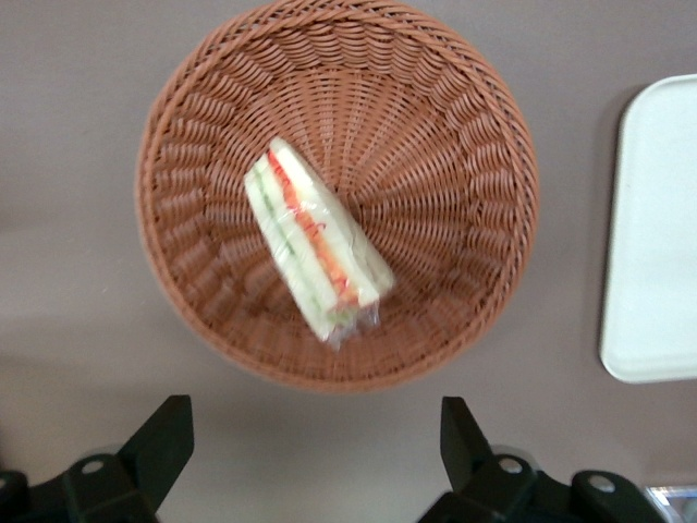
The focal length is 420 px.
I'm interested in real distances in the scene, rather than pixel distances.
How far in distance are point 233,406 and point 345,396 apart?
0.377ft

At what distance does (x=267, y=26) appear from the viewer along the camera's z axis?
0.265 meters

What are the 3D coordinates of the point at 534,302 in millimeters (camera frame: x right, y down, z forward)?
(167, 32, 385)

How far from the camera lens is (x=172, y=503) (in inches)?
18.55

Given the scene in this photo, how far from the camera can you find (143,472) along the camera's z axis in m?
0.114

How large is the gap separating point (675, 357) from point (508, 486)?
1.341ft

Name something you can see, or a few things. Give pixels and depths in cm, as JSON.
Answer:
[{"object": "sandwich", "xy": [315, 245], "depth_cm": 27.1}, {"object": "reddish-brown wicker basket", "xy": [457, 130], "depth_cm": 32.5}, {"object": "cream tray", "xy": [653, 239], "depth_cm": 36.2}]

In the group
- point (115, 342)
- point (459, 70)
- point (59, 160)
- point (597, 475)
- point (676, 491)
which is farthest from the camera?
point (676, 491)

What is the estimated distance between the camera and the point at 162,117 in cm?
28.5

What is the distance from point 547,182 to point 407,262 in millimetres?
133

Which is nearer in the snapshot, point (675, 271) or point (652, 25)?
point (652, 25)

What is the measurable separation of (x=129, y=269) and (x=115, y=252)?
0.019 metres

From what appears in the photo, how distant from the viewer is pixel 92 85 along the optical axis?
1.090ft

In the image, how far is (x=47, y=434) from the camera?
44.2cm

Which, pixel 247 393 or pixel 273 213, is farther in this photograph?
pixel 247 393

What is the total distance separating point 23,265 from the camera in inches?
15.03

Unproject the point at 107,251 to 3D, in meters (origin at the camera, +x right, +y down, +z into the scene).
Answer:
(-0.219, -0.014, 0.377)

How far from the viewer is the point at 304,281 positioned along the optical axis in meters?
0.267
